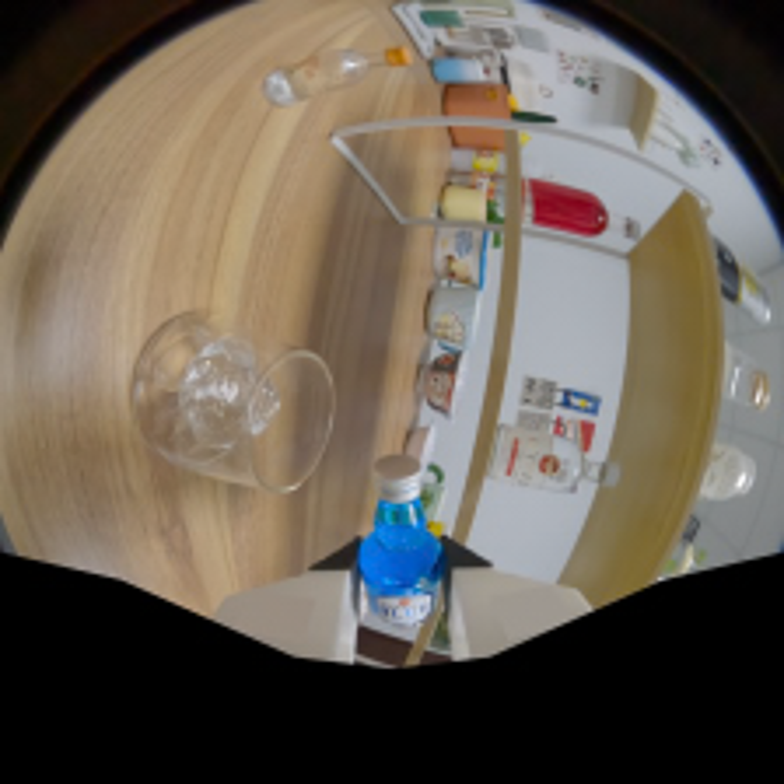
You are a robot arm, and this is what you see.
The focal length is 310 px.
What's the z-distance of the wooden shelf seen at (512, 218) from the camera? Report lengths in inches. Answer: 6.0
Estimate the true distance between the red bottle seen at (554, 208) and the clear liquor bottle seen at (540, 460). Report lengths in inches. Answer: 6.7
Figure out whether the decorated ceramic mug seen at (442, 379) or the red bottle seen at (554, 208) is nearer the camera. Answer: red bottle
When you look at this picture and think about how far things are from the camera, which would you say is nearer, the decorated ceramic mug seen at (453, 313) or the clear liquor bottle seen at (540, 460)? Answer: clear liquor bottle
